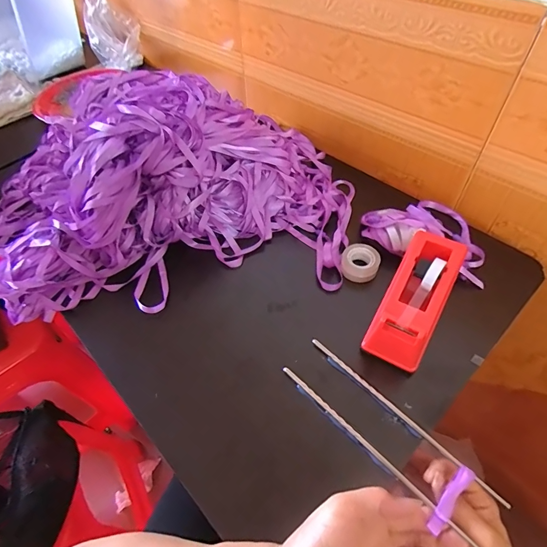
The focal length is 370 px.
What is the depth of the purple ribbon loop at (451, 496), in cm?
32.9
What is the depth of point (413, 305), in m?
0.389
